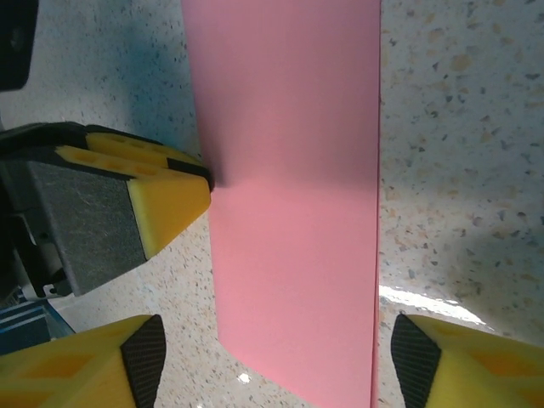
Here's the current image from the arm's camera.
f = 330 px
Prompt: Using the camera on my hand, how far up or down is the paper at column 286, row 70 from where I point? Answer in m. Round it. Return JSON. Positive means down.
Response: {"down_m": -0.06}

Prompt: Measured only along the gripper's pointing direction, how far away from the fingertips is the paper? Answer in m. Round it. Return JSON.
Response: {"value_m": 0.07}

